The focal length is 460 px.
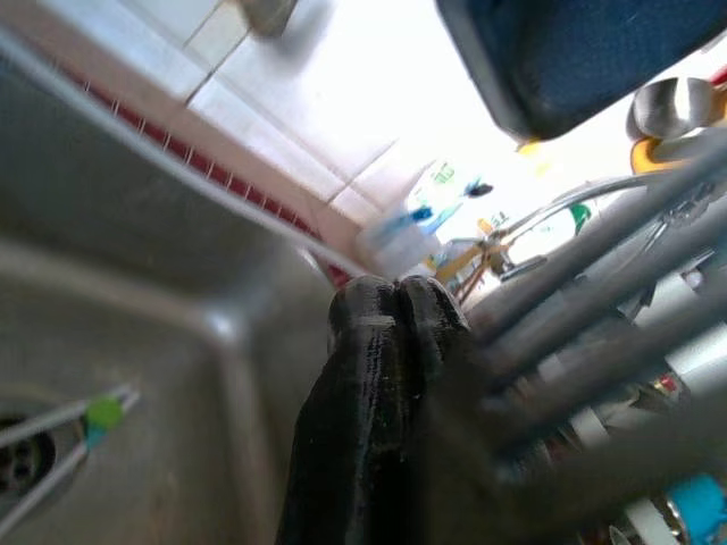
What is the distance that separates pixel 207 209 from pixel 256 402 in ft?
0.62

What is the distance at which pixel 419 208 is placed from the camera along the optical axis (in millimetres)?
463

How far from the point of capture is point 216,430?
40.9 cm

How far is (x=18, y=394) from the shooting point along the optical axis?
0.31 meters

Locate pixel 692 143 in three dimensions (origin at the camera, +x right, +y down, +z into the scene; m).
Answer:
(0.423, -0.170, 0.587)

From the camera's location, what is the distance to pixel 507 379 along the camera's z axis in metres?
0.08

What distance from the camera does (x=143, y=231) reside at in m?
0.36

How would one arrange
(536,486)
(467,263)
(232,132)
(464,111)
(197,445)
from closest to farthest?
(536,486) < (197,445) < (232,132) < (464,111) < (467,263)

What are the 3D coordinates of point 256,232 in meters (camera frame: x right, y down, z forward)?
(-0.095, -0.036, 0.396)

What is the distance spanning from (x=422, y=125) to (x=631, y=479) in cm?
47.4

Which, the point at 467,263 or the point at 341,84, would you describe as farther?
the point at 467,263

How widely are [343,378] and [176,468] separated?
356 millimetres

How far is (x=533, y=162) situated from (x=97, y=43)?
441 mm

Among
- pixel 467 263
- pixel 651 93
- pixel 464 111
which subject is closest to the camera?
pixel 464 111

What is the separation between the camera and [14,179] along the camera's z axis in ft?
0.98

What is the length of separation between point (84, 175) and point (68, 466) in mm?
196

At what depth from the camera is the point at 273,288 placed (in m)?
0.44

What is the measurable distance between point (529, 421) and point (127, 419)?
14.35 inches

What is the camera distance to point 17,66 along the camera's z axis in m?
0.26

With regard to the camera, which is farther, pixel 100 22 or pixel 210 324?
pixel 210 324

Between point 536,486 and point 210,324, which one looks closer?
point 536,486

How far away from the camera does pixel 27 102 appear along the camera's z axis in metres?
0.27

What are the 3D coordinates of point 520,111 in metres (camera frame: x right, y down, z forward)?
(0.163, -0.171, 0.478)
